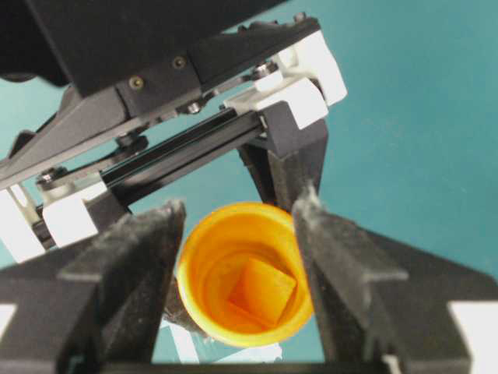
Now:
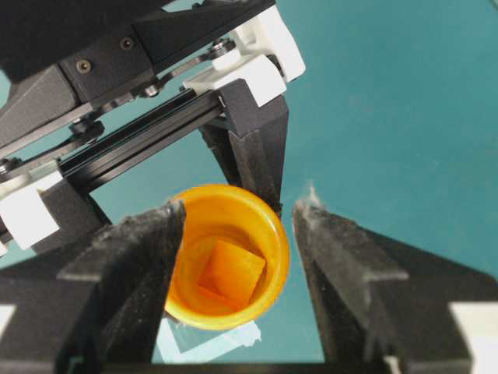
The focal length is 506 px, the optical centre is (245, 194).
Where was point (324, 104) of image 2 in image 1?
[351, 124]
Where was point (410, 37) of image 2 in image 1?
[441, 61]
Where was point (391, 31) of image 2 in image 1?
[421, 54]
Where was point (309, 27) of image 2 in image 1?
[339, 47]
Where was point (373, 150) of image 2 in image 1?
[399, 173]
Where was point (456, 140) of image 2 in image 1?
[484, 166]
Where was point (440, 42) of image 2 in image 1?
[472, 67]
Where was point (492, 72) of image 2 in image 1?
out of view
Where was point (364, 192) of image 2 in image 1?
[388, 215]
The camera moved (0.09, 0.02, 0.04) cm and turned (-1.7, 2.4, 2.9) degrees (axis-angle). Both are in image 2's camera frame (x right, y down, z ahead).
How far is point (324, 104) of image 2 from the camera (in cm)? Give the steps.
In image 1: (351, 124)
Lens distortion: small
Corrected for the turn = (351, 124) rotated by (1.7, -2.4, -2.9) degrees = (325, 105)
Disparity in x = 325 - 324 = 1 px, too small to triangulate
Depth ~ 40.8 cm
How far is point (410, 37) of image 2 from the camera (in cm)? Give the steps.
In image 1: (441, 61)
Lens distortion: small
Corrected for the turn = (441, 61) rotated by (1.7, -2.4, -2.9) degrees = (411, 38)
Disparity in x = 411 - 410 = 1 px, too small to triangulate
Depth ~ 42.3 cm
